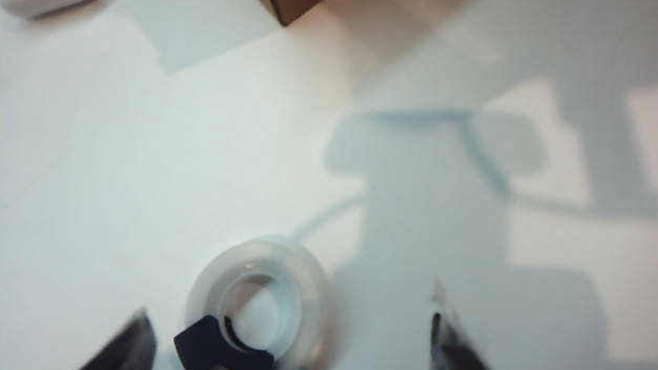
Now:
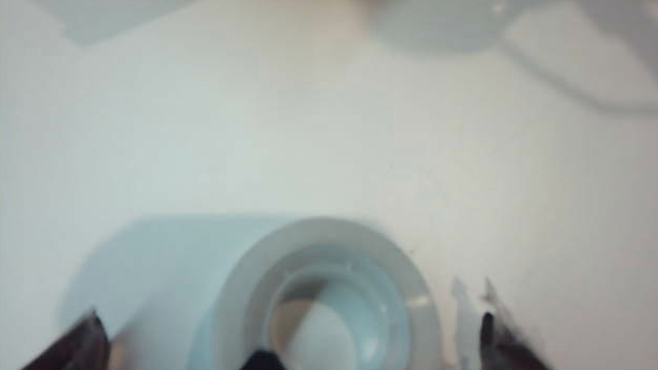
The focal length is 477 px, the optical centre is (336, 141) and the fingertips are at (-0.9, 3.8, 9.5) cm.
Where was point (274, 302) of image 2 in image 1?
[233, 285]
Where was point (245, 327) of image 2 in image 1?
[208, 299]
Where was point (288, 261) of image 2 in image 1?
[243, 264]
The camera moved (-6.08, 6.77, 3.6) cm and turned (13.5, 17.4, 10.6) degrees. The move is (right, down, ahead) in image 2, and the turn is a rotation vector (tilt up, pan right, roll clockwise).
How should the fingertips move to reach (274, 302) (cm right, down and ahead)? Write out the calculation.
Match in image 1: (233, 285)
Lens distortion: small
With the camera's turn undone = (233, 285) rotated by (-13.5, -17.4, -10.6) degrees = (91, 485)
Parallax in x = 91 - 274 = -183 px
Pixels from centre = 91 - 336 = -245 px
Depth = (focal length · move right - pixels from centre · move ahead) / parallax = (477 · (-6.08) - (-245) · 3.6) / (-183) = (-2900.16 - (-882)) / (-183) = -2018.16 / (-183) = 11.0 cm
Right of the camera = (x - centre x) · depth / focal length = (274 - 336) · 11.0 / 477 = -1.4 cm
Down from the camera = (y - centre y) · depth / focal length = (302 - 141) · 11.0 / 477 = 3.7 cm
Offset = (right, down, depth) - fingertips = (-1.4, 3.7, 11.0) - (-0.9, 3.8, 9.5) = (-0.5, -0.1, 1.5) cm
Between the fingers? maybe
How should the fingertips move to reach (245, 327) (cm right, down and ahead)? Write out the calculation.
Match in image 1: (208, 299)
Lens distortion: small
With the camera's turn undone = (208, 299) rotated by (-13.5, -17.4, -10.6) degrees = (57, 517)
Parallax in y = 517 - 327 = 190 px
Pixels from centre = 517 - 141 = 376 px
Depth = (focal length · move down - pixels from centre · move ahead) / parallax = (477 · 6.77 - 376 · 3.6) / 190 = (3229.29 - 1353.6) / 190 = 1875.69 / 190 = 9.9 cm
Right of the camera = (x - centre x) · depth / focal length = (245 - 336) · 9.9 / 477 = -1.9 cm
Down from the camera = (y - centre y) · depth / focal length = (327 - 141) · 9.9 / 477 = 3.9 cm
Offset = (right, down, depth) - fingertips = (-1.9, 3.9, 9.9) - (-0.9, 3.8, 9.5) = (-1.0, 0.1, 0.4) cm
Between the fingers? yes
